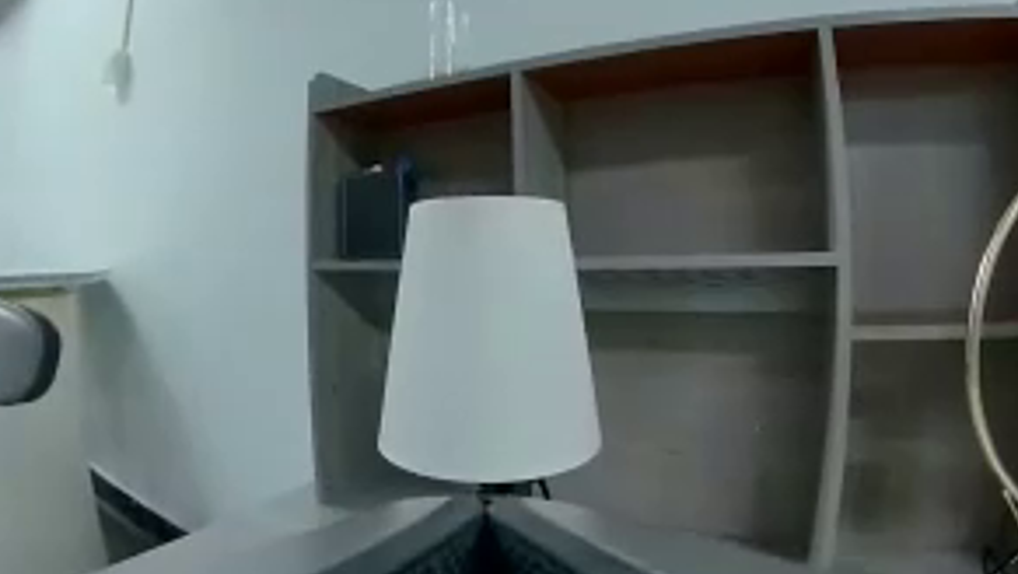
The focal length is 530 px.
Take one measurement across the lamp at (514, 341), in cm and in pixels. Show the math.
True size ≈ 12.7 cm
Edges: (390, 341), (585, 341)
Size in the image = 585 - 390 = 195 px
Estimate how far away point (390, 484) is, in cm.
74.5
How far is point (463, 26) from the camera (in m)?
0.755
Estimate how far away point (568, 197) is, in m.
0.660
